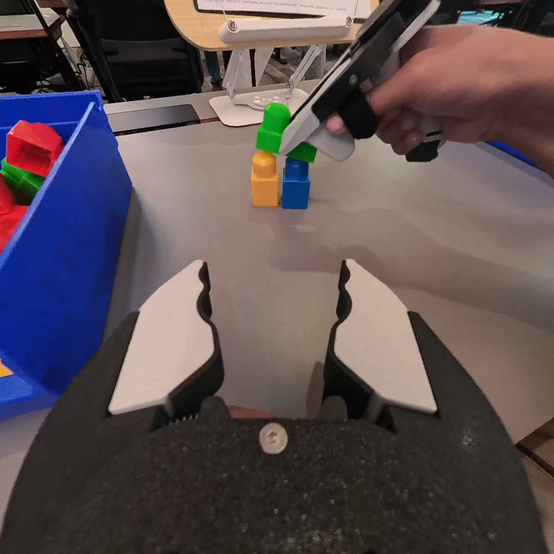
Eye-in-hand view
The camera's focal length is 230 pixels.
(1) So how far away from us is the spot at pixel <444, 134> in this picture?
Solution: 0.209 metres
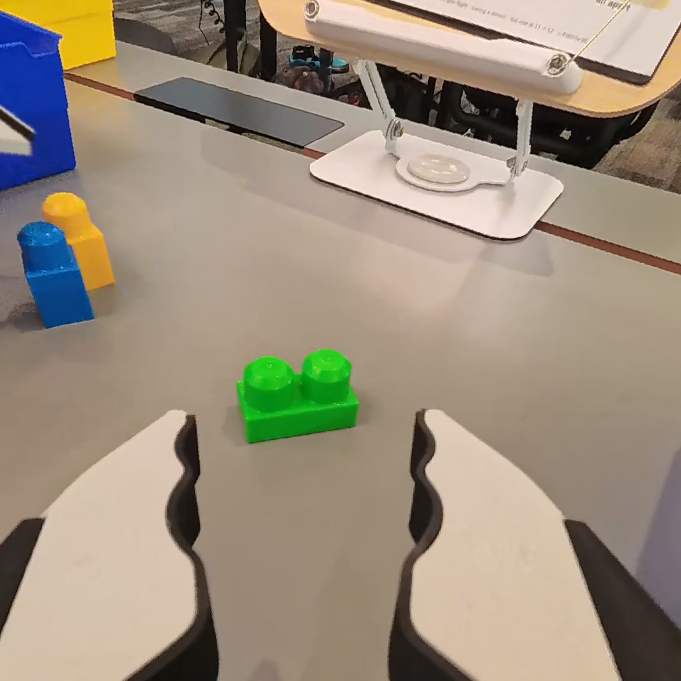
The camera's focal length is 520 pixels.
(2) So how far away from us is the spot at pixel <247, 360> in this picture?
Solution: 0.337 metres
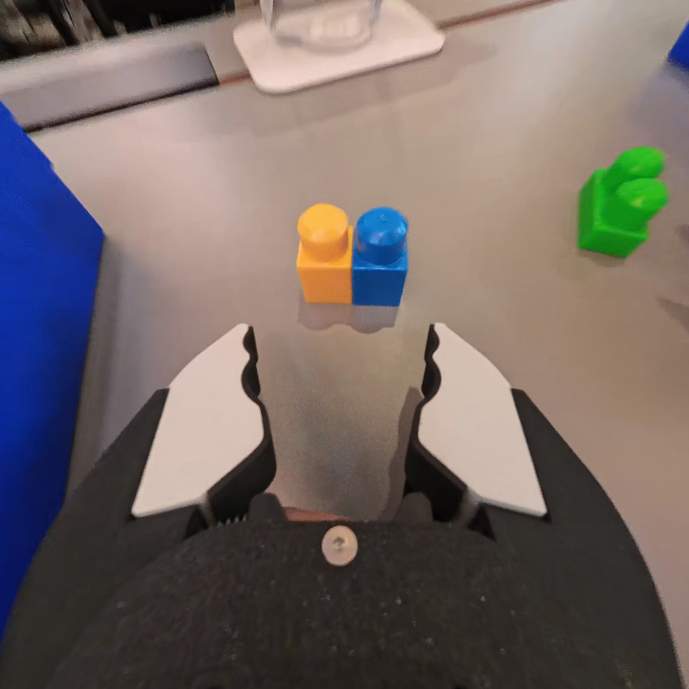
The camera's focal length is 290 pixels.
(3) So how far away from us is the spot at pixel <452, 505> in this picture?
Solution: 0.066 metres
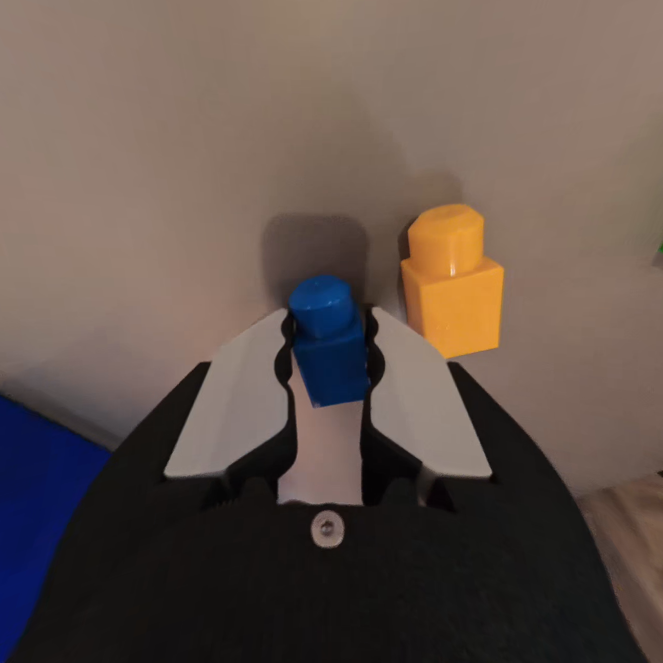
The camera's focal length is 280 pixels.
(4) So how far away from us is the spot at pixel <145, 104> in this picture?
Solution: 0.097 metres
